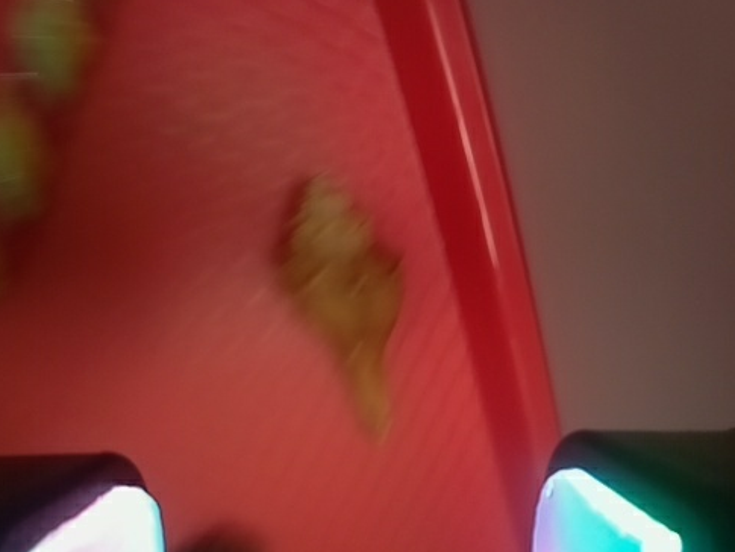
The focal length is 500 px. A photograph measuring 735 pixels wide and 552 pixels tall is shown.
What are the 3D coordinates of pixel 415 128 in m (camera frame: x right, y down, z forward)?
(0.016, -0.049, 0.168)

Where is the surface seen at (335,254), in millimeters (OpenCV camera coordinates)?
(-10, -7, 166)

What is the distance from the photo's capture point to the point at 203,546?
16.8cm

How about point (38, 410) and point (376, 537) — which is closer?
point (38, 410)

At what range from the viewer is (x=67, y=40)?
0.422 feet

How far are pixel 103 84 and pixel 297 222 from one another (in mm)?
69

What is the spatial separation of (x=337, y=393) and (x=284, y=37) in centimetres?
11.8

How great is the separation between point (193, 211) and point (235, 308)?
34mm

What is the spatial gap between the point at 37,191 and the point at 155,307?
0.047 m

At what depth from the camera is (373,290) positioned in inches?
6.82

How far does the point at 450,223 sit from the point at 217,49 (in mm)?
94

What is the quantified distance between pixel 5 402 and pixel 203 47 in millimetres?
124

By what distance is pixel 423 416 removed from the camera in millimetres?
191

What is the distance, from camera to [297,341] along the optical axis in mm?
171

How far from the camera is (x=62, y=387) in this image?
147 millimetres

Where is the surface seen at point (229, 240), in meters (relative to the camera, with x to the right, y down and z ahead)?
(-0.044, -0.012, 0.157)

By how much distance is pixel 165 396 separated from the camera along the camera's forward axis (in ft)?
0.522

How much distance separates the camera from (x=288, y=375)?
0.172m

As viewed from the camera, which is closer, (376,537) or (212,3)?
(212,3)

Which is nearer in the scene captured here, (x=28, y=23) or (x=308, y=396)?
(x=28, y=23)

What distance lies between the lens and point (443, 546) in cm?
20.5
